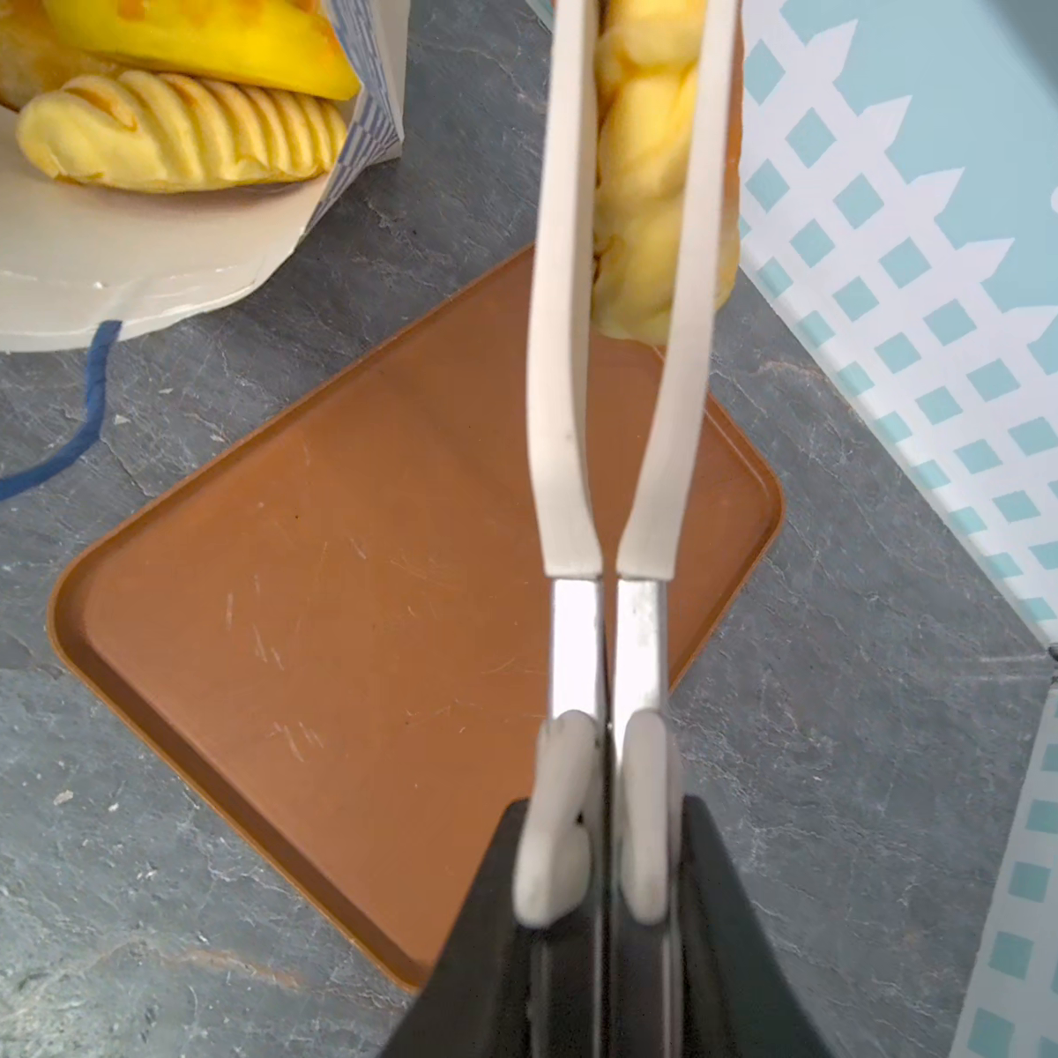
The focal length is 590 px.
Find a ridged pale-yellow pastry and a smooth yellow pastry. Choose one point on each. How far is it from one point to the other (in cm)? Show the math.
Ridged pale-yellow pastry: at (138, 130), depth ≈ 24.1 cm
Smooth yellow pastry: at (256, 41), depth ≈ 26.2 cm
Gap across the image ≈ 6.1 cm
Depth gap = 26.2 - 24.1 = 2.1 cm
Straight-line distance = √(gap across the image² + depth gap²) = √(6.1² + 2.1²) = 6.5 cm
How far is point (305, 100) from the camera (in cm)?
29.5
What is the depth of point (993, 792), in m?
0.509
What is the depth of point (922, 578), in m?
0.534
